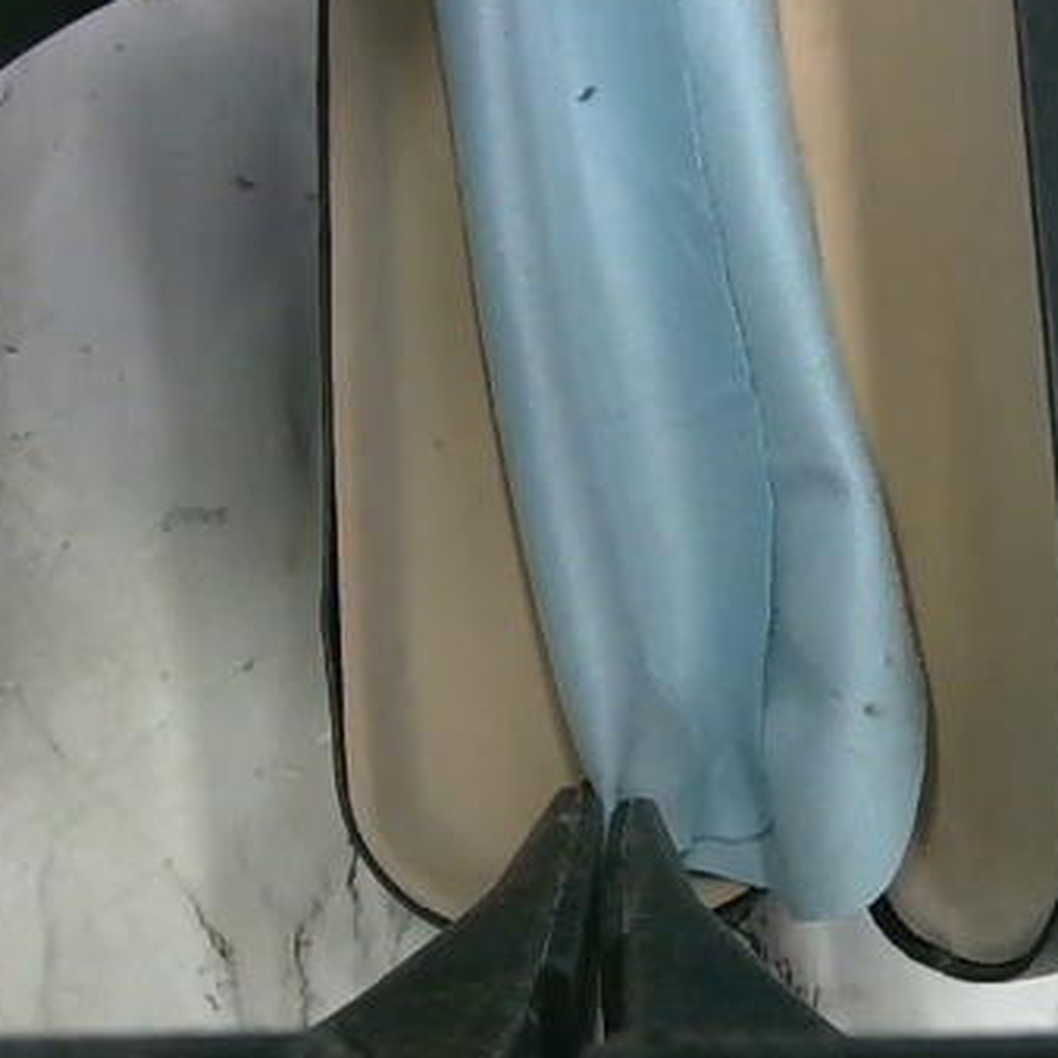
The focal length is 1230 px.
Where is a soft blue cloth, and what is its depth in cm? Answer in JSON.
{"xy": [699, 508], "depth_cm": 15.2}
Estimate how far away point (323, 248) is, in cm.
16.6
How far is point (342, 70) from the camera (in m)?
0.16
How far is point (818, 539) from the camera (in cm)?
14.4
